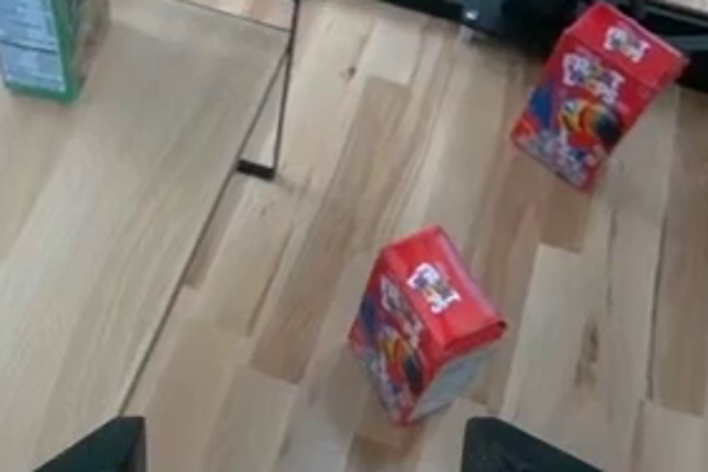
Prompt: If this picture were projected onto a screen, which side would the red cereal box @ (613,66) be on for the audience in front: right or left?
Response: right

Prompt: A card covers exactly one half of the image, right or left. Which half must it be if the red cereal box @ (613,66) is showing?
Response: left

